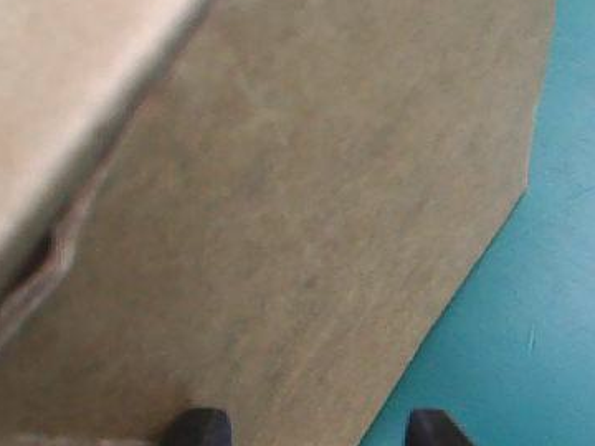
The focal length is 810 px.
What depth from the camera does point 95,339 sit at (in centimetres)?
8.3

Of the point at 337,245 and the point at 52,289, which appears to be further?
the point at 337,245

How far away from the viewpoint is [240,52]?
7.4 cm

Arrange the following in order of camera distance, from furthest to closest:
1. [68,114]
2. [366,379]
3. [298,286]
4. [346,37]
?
[366,379], [298,286], [346,37], [68,114]

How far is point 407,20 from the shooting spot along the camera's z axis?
0.098 m

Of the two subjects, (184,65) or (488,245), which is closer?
(184,65)

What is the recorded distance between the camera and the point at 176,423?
11.1cm

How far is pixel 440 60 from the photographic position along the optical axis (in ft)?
0.373

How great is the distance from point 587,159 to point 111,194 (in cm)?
19.8

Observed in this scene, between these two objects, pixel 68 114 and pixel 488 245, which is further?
pixel 488 245

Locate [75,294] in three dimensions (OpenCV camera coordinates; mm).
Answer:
(-21, 7, 76)

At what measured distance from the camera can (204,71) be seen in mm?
72

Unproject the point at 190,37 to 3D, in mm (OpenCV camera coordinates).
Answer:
(-9, -15, 68)

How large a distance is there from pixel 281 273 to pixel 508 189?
4.54 inches

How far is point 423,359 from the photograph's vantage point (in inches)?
9.57

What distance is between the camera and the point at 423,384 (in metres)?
0.242

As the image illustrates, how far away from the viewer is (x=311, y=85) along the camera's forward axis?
8.8cm

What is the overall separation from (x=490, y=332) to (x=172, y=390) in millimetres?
152

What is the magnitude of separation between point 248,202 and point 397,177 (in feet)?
0.138

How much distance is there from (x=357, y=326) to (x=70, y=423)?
8.2 centimetres

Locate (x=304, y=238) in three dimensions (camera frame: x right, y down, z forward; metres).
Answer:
(0.001, 0.002, 0.112)

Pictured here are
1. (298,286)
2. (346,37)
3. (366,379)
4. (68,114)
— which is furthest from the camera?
(366,379)
